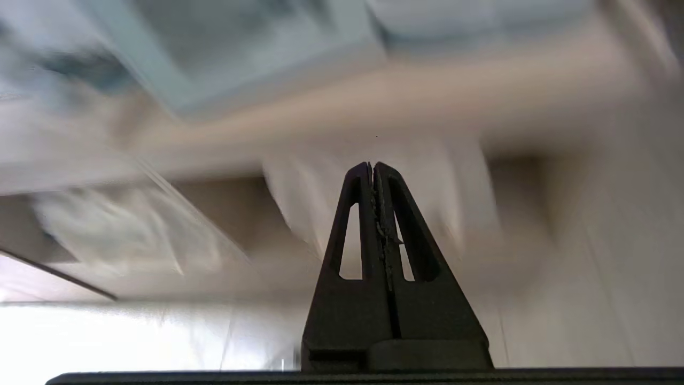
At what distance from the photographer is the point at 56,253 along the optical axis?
121.5 cm

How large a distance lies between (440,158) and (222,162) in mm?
427

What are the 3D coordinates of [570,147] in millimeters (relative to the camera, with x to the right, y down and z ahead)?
(444, -87, 673)

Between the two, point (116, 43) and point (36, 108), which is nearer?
point (116, 43)

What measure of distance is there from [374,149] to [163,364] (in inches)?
48.29

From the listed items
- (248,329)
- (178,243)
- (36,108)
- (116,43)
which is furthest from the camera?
(248,329)

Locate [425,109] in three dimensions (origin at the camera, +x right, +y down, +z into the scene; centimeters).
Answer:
(11.5, -11.6, 48.9)

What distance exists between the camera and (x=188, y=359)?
4.278 feet

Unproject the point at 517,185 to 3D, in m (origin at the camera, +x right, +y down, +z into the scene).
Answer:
(0.459, -0.018, 0.913)

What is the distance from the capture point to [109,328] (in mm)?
1468

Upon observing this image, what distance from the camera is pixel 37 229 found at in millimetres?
1207

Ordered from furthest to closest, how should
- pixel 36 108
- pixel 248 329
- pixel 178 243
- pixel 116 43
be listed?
pixel 248 329
pixel 178 243
pixel 36 108
pixel 116 43

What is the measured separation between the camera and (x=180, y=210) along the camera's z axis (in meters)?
0.98

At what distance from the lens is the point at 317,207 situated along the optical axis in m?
0.88

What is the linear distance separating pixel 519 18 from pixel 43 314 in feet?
7.08

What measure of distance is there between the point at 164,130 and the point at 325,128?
29.9cm

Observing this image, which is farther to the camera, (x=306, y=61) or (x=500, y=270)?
(x=500, y=270)

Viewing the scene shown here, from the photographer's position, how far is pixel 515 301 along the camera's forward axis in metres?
1.01

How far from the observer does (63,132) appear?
0.70 meters

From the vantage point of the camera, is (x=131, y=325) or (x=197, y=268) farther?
(x=131, y=325)

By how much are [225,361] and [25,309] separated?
116.3 centimetres

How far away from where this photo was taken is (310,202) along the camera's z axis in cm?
87.6

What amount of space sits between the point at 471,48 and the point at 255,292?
107.9 centimetres
